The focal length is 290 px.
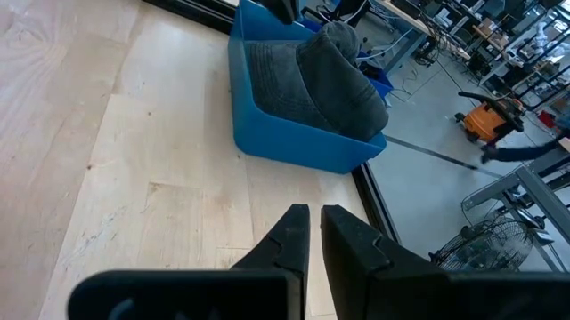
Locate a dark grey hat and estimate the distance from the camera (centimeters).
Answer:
(334,76), 36.1 centimeters

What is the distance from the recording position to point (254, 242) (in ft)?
0.868

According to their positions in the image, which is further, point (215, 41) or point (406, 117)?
point (406, 117)

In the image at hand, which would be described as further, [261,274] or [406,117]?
[406,117]

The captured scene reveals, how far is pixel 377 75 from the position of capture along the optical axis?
2.673 metres

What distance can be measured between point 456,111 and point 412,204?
2565 mm

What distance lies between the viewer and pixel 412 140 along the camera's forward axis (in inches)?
104.04

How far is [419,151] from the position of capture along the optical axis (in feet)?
8.393

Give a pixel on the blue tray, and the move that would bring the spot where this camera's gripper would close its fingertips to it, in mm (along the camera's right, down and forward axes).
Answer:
(295, 138), offset (-1, -46, 214)

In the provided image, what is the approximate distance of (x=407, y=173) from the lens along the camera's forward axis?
7.241ft

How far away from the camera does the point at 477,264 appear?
1340mm

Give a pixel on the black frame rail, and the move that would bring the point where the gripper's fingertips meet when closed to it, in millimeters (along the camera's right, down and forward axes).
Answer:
[374,200], offset (102, 30, 260)

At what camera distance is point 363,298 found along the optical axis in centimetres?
6.4

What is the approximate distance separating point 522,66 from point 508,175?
2.947m

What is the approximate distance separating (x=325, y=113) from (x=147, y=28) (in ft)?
0.863

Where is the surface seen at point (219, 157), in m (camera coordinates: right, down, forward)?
(-0.071, -0.005, 0.305)

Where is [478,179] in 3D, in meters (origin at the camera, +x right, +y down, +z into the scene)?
(1.896, 0.162, 2.829)

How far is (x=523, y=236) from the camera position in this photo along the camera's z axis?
144.6 cm

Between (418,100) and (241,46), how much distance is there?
11.410 ft

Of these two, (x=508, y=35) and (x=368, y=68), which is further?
(x=508, y=35)
